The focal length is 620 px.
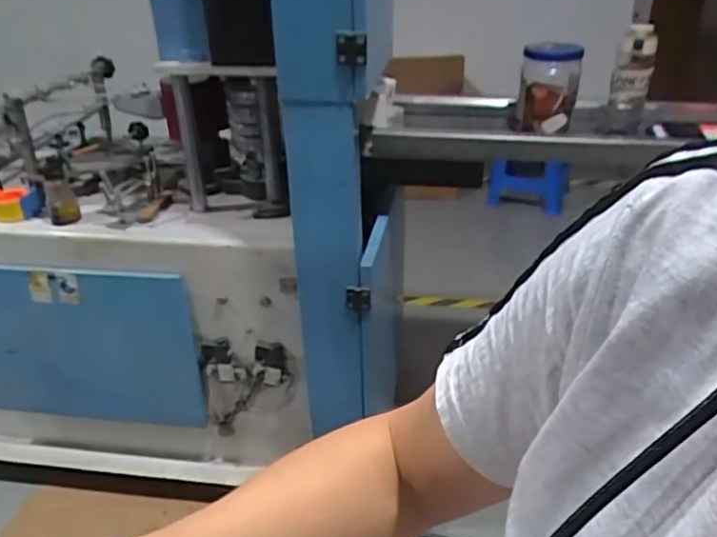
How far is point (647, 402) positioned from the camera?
0.212m

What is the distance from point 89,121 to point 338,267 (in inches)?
28.77

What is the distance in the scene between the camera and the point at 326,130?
102.5cm

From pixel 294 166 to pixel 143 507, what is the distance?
101.3 cm

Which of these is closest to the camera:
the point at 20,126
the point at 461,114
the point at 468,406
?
the point at 468,406

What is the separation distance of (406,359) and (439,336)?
16.2 cm

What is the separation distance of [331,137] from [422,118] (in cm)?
44.3

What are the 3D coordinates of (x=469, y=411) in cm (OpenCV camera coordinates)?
(5.5, 7.1, 30.7)

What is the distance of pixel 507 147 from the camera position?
4.011 feet

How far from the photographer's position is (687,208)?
210mm

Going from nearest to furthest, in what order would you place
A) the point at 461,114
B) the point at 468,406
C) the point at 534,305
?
the point at 534,305
the point at 468,406
the point at 461,114

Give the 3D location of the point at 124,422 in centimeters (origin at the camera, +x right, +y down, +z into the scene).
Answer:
(-59.2, 38.9, 157.6)

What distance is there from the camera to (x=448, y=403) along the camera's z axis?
32.1 cm

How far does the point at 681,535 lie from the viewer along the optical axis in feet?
0.620

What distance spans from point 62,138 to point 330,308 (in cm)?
81.9

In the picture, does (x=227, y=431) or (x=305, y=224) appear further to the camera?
(x=227, y=431)

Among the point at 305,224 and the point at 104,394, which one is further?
the point at 104,394

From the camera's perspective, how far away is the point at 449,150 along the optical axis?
3.972 feet

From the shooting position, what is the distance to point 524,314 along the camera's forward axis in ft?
0.918

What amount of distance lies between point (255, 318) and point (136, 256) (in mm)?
281

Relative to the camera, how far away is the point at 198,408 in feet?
4.901

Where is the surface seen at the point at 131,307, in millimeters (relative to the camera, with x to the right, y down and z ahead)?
(-498, 85, 1373)

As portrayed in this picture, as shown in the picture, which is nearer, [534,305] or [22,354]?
[534,305]
